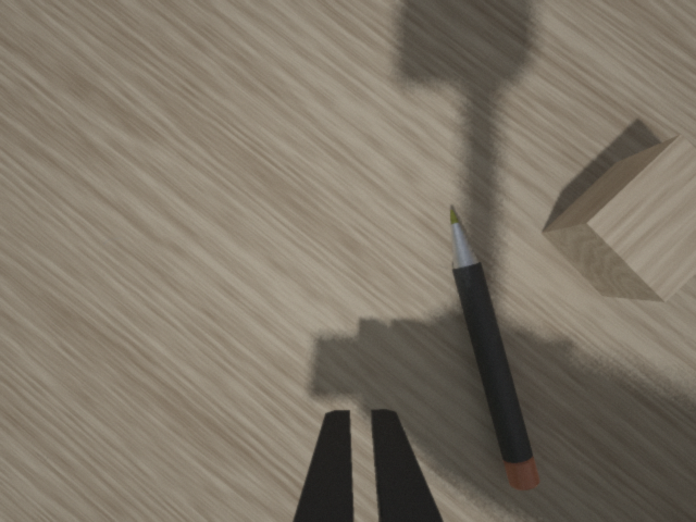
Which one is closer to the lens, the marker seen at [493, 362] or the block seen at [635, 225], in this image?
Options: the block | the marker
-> the block
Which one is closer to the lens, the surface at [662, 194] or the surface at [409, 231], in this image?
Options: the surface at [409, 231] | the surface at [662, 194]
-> the surface at [662, 194]
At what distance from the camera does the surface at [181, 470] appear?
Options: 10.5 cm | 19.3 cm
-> 19.3 cm
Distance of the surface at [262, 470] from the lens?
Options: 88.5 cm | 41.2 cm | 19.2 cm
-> 19.2 cm
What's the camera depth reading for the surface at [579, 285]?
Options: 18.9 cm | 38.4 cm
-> 18.9 cm
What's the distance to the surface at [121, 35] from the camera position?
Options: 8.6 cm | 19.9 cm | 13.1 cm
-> 19.9 cm
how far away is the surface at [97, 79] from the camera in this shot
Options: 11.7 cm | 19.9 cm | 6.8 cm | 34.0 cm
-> 19.9 cm
